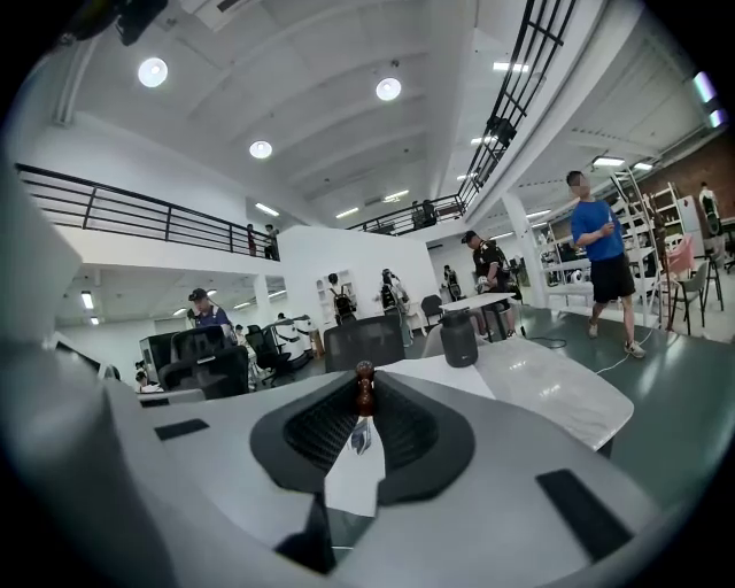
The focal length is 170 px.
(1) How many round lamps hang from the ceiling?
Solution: There are three round lamps.
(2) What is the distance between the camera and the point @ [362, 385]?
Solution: 0.10m
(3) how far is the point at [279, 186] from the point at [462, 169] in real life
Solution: 5.55m
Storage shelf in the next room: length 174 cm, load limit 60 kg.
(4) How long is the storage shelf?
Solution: 174 cm
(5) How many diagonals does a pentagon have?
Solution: A pentagon has five diagonals.
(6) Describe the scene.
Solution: A wide fisheye view shows a bright indoor workspace with white walls, a curved ceiling and an upper level with black railings. Several people are standing or working among tables and chairs. The gripper is in the foreground, with a dark container on a table beyond it.
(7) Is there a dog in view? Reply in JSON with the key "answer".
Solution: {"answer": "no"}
